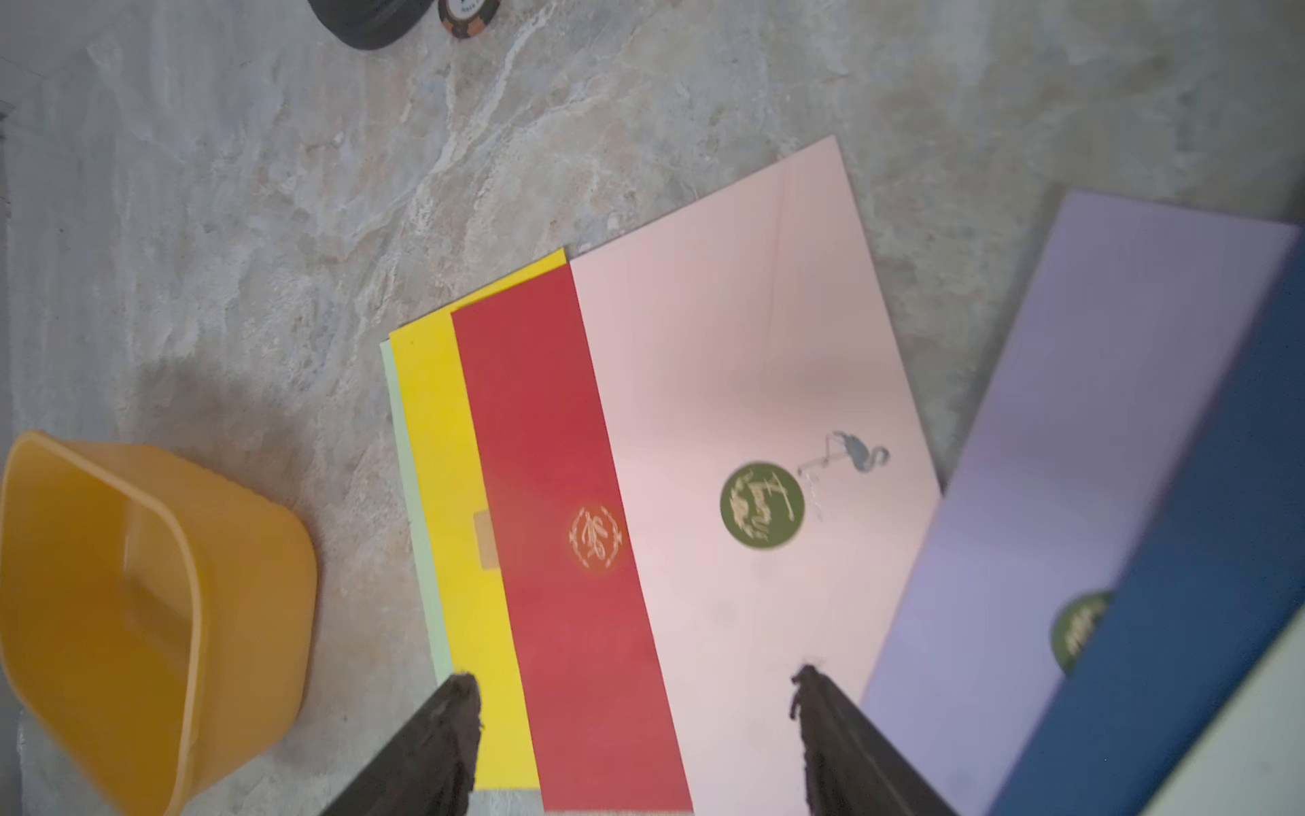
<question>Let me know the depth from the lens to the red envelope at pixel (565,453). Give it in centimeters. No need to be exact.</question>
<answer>Approximately 21 cm.</answer>
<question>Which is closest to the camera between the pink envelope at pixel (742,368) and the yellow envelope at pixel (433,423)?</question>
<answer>That's the pink envelope.</answer>
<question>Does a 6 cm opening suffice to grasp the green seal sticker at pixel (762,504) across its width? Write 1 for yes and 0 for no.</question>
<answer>1</answer>
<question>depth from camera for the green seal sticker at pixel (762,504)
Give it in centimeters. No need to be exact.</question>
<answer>18 cm or so.</answer>
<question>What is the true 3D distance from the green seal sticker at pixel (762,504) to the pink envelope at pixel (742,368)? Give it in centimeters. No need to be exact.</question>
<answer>Straight line: 5 cm.</answer>
